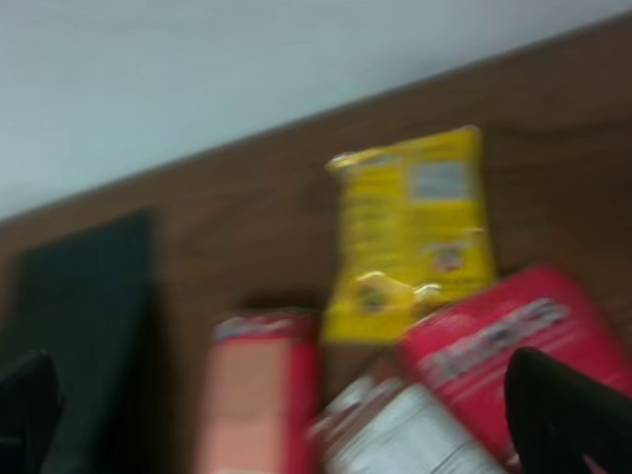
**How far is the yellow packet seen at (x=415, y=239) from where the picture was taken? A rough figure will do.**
14 in.

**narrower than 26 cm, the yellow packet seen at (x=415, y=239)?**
Yes.

